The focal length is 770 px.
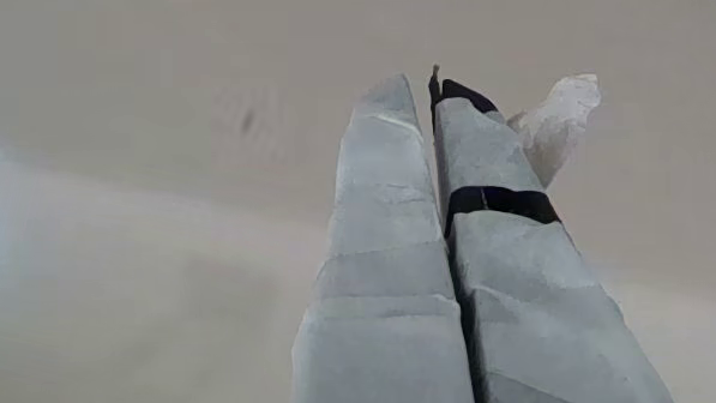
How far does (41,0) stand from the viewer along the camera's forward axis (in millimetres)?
450

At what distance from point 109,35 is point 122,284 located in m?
0.142

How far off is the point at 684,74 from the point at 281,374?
0.776 feet

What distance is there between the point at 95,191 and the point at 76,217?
0.68 inches

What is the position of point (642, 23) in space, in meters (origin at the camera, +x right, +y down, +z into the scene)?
(0.138, -0.086, 0.365)

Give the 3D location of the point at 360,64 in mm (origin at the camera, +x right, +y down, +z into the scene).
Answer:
(1, -71, 395)

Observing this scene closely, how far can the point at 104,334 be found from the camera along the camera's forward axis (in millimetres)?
400

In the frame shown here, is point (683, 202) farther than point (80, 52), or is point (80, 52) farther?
point (80, 52)

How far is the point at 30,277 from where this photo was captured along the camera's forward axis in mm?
416

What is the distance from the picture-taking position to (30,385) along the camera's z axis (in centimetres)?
40.4

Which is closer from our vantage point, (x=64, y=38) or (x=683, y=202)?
(x=683, y=202)

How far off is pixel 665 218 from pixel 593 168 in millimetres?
39

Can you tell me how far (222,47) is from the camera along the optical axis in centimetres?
41.6

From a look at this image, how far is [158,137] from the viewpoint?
414 mm

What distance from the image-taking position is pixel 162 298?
1.300 ft

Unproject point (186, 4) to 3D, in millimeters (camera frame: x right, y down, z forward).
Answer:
(-96, -111, 426)

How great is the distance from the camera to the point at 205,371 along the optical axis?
1.257ft

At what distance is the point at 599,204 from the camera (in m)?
0.354

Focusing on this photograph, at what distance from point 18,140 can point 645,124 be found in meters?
0.334

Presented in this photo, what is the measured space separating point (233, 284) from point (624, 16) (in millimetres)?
233
